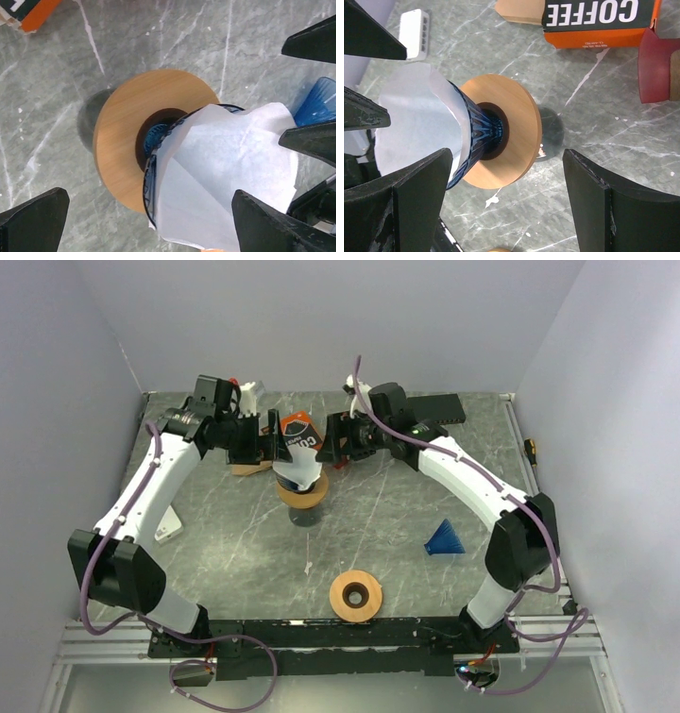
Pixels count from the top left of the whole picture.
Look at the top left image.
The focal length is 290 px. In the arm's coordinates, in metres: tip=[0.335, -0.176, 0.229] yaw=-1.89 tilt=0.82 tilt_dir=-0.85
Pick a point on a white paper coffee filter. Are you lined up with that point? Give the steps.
White paper coffee filter: pixel (225, 172)
Going straight down, the gripper lands at: (148, 194)
Offset right in the image ~ 0.036 m
Offset up in the image ~ 0.011 m
Image right, in the arm's axes = (cos(yaw), sin(yaw)) = (cos(-1.89), sin(-1.89)) = (-0.314, -0.949)
Image up, in the arm's axes = (-sin(yaw), cos(yaw)) = (0.949, -0.314)
Move = offset right * image right + offset up * image up = 0.036 * (-0.314, -0.949) + 0.011 * (0.949, -0.314) = (-0.001, -0.038) m
Target = tip + move = (0.335, -0.176) + (-0.001, -0.038) = (0.334, -0.214) m
Length of the move = sqrt((-0.001)**2 + (-0.038)**2) = 0.038 m
Lined up (within 0.02 m)? 0.038 >= 0.02, so no
